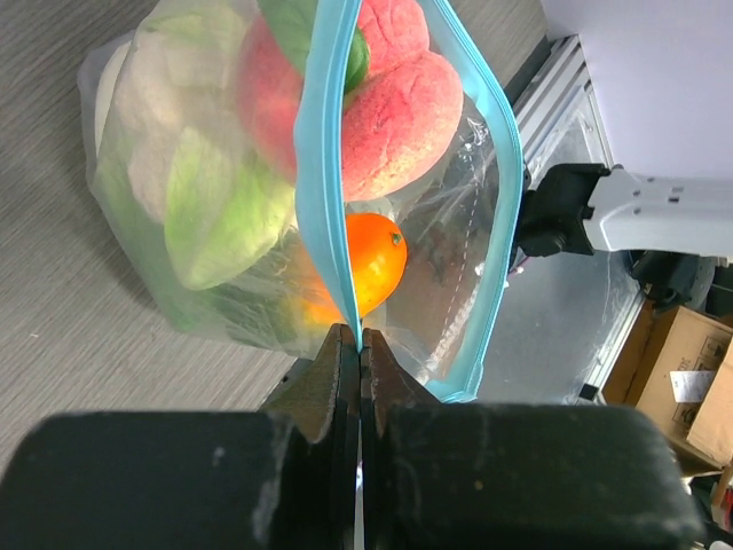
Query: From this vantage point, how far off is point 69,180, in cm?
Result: 27.9 centimeters
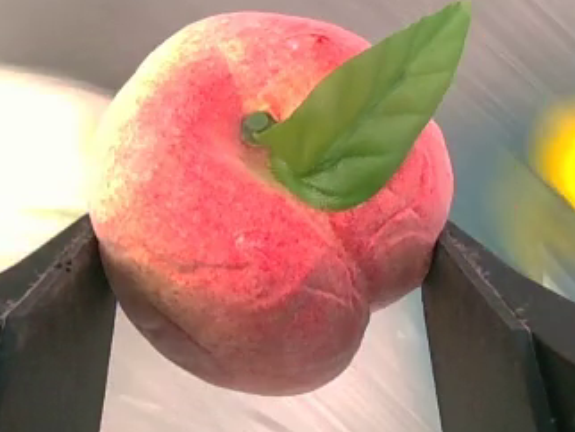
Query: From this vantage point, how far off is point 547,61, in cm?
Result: 46.5 centimeters
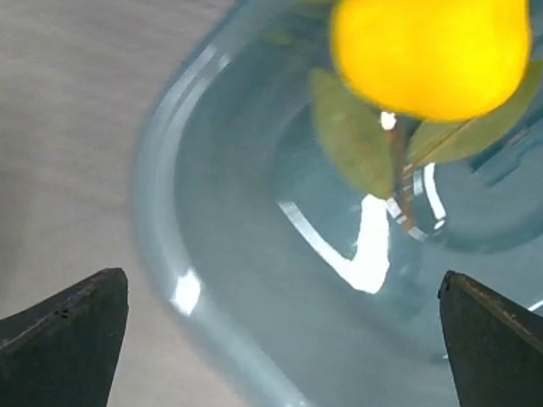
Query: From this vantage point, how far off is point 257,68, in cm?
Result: 27.9 centimeters
